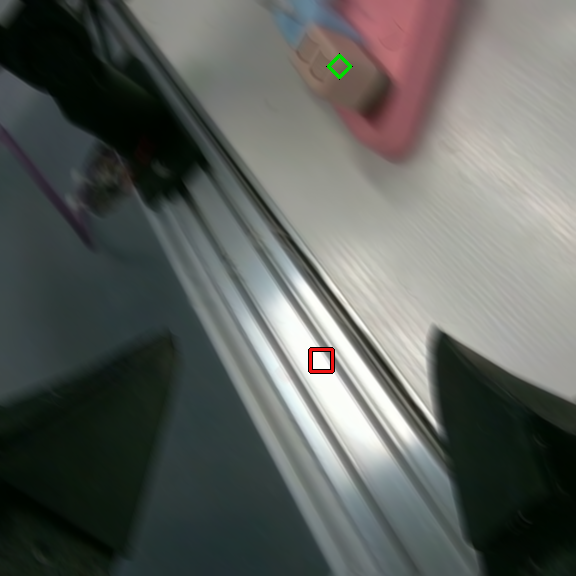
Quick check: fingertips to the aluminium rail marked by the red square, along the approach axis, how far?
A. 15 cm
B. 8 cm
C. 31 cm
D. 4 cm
B

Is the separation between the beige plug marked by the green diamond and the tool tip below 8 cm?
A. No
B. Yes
A

